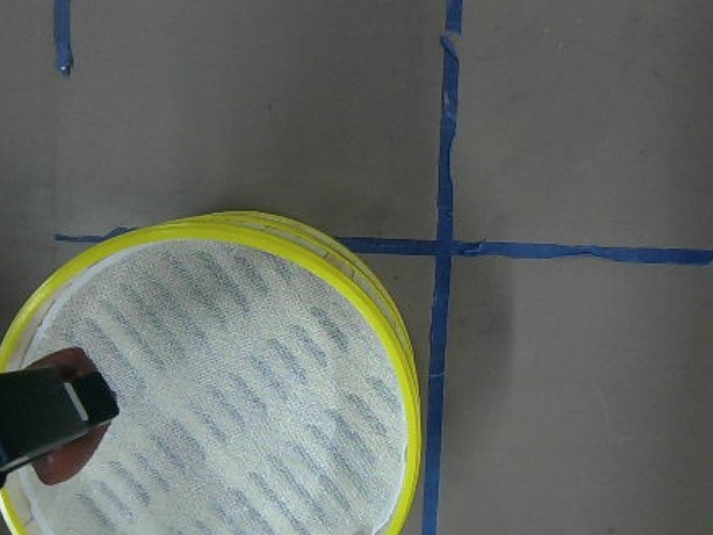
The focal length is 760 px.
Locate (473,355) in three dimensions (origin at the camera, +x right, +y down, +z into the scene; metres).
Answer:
(0.076, 0.058, 0.492)

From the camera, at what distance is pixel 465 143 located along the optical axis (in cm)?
47.9

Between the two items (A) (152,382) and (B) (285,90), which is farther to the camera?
(B) (285,90)

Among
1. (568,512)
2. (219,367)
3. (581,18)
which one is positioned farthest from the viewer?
(568,512)

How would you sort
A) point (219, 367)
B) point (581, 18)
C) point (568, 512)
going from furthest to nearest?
point (568, 512) → point (581, 18) → point (219, 367)

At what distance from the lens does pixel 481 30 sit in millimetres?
472

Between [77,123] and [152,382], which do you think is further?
[77,123]

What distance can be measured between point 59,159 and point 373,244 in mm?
205

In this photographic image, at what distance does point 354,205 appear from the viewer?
1.592ft

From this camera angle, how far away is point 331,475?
1.357ft

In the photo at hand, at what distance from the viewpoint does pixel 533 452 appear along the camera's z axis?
49.7 cm

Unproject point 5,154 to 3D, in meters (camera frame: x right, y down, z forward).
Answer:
(-0.221, -0.071, 0.491)

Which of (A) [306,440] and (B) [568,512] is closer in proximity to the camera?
(A) [306,440]

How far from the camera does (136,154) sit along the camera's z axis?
48.8cm

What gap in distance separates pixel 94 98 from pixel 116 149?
34 mm

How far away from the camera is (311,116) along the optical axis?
481 mm

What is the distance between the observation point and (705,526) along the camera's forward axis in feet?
1.634

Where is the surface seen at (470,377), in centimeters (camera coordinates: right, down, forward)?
(7.4, 7.2, 49.4)

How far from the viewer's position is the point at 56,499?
407 millimetres

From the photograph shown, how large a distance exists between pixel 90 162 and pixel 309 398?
21.2 centimetres

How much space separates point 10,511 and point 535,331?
31.8 centimetres

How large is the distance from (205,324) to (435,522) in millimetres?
217

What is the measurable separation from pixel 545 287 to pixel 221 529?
245 mm
